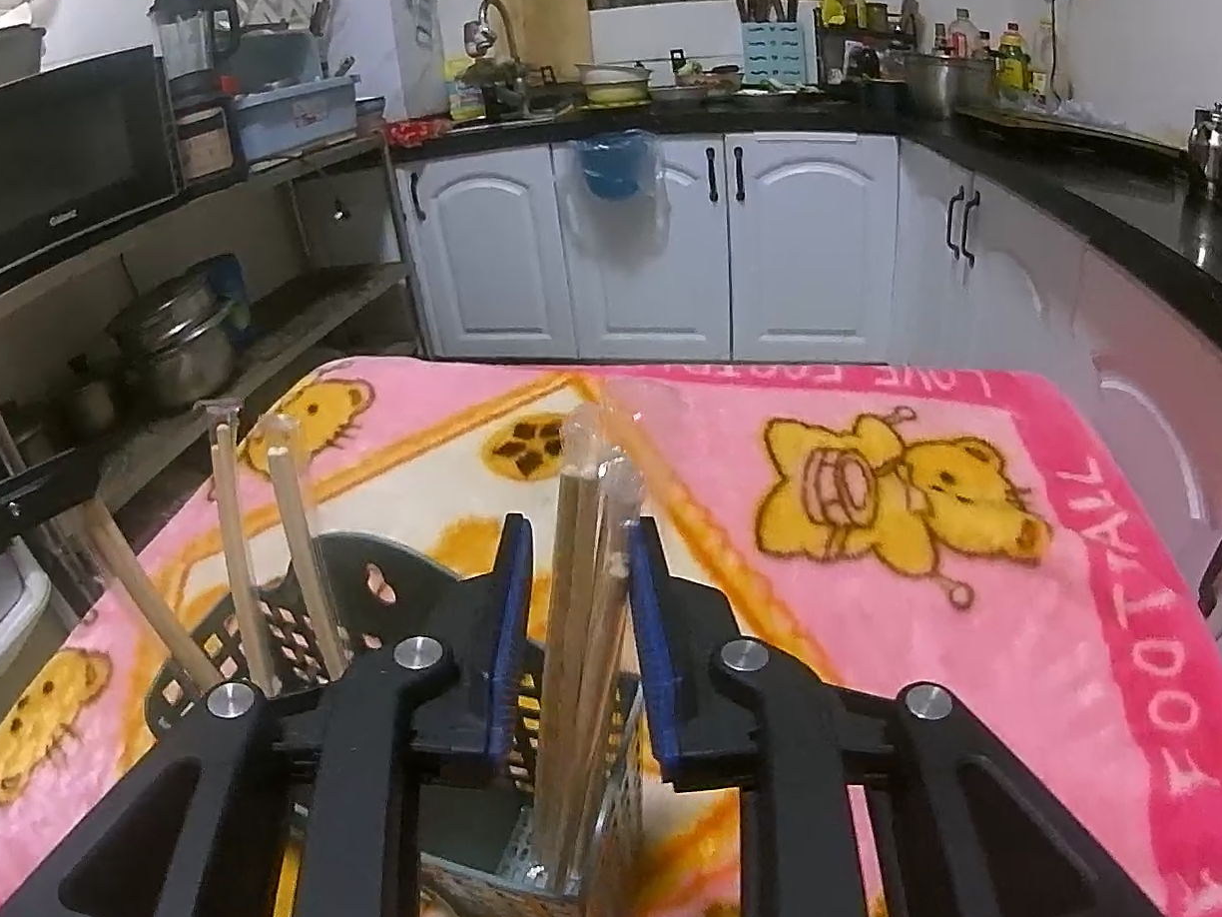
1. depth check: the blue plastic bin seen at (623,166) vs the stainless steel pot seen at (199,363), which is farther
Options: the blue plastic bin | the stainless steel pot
the blue plastic bin
